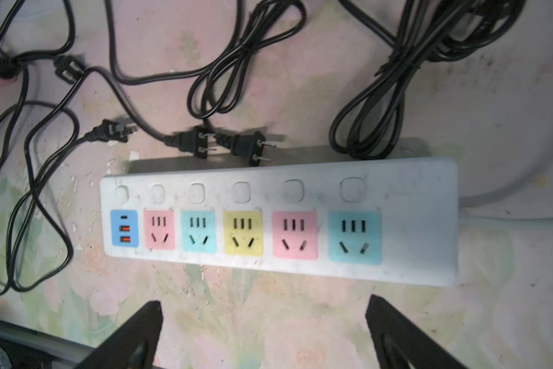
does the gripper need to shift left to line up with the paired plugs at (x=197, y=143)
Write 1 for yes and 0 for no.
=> 1
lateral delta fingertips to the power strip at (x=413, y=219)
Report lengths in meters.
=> Right: 0.098 m
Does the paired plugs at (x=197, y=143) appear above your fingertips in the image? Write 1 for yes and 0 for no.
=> 1
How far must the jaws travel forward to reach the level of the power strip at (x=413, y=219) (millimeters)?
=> 51 mm
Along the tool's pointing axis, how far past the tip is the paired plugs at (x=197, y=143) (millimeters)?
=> 133 mm
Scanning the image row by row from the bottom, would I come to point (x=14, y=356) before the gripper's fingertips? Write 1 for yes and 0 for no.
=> 1
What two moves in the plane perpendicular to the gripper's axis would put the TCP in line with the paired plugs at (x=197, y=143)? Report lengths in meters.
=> Left: 0.059 m / up: 0.030 m
